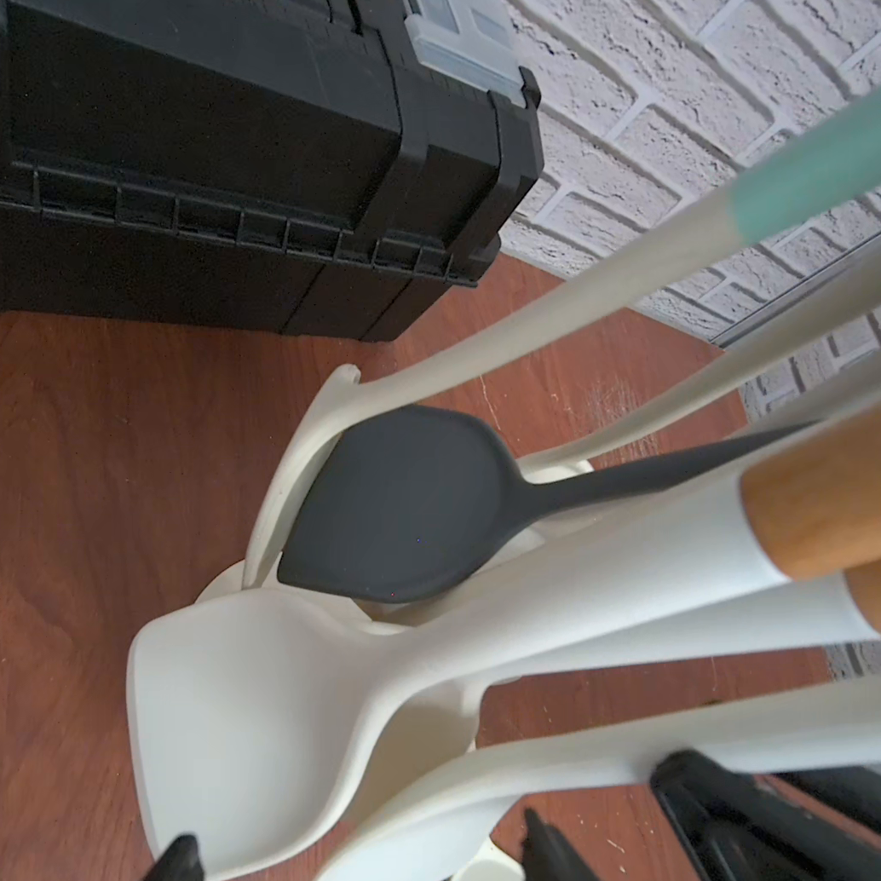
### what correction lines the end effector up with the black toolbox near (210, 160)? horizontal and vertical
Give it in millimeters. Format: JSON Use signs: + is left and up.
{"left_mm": 73, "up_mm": 108}

